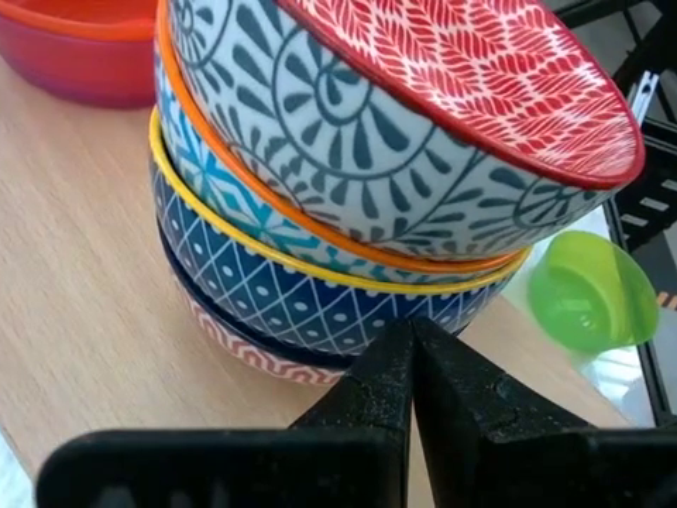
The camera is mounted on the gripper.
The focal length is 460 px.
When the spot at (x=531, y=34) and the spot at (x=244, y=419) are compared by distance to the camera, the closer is the spot at (x=531, y=34).
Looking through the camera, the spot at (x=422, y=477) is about 17 centimeters away.
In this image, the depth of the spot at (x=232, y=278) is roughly 11 centimeters.
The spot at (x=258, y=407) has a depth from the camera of 17 centimeters.
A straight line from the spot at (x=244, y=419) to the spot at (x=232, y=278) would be 8 centimeters long.
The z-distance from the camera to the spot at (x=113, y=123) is 23 centimeters.
